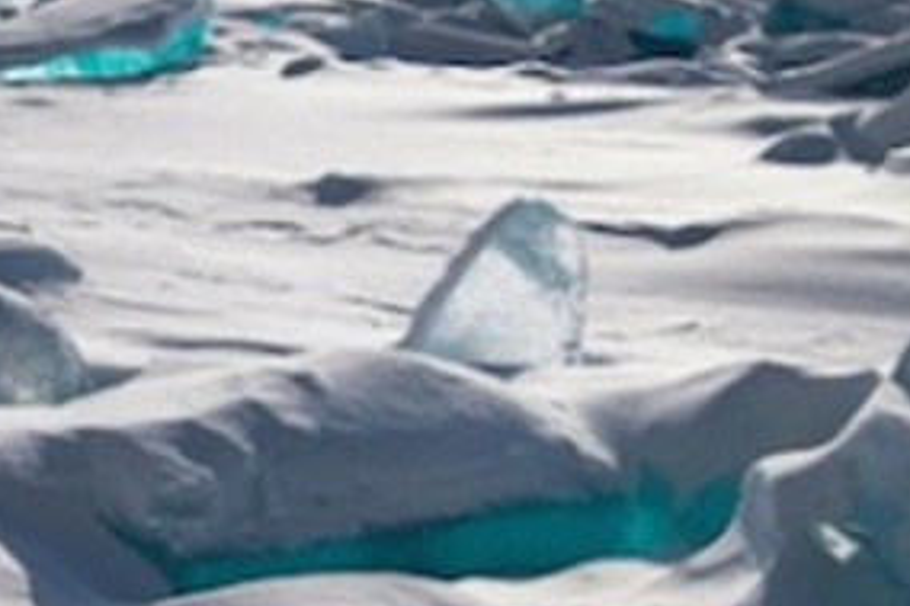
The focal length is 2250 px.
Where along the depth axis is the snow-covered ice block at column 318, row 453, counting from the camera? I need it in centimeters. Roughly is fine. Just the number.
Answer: 402
